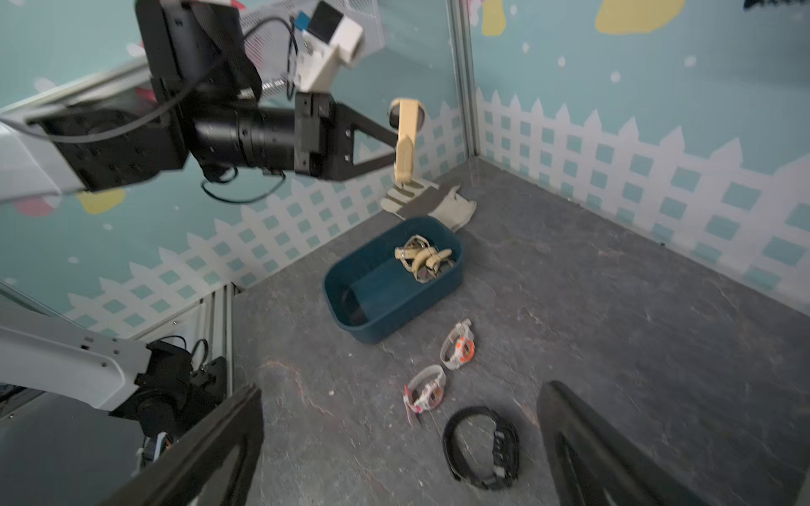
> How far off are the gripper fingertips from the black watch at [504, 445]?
About 267 mm straight-line.
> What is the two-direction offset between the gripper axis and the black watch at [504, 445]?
Move the gripper 108 mm to the right and 216 mm down.
